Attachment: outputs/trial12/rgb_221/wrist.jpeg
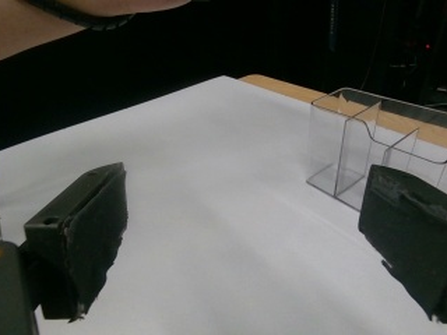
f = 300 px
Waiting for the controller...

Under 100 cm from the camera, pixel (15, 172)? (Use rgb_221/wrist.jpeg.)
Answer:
yes
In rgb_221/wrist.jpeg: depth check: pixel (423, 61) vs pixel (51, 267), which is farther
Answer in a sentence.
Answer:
It's pixel (423, 61).
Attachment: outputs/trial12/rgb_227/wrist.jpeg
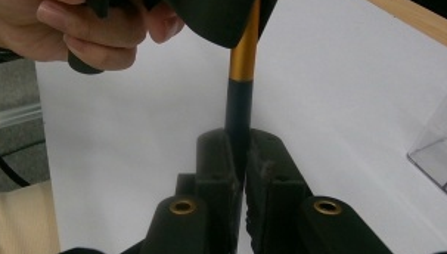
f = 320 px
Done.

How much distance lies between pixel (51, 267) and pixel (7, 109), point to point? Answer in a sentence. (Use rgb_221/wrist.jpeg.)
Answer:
They're about 129.7 cm apart.
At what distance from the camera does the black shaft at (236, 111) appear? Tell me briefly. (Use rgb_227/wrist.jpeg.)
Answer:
About 8.8 cm.
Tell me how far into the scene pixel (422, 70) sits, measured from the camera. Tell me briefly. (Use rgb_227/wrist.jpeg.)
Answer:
About 40.6 cm.
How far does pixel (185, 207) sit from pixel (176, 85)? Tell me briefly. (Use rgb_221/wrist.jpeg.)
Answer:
Estimated: 111.6 cm.
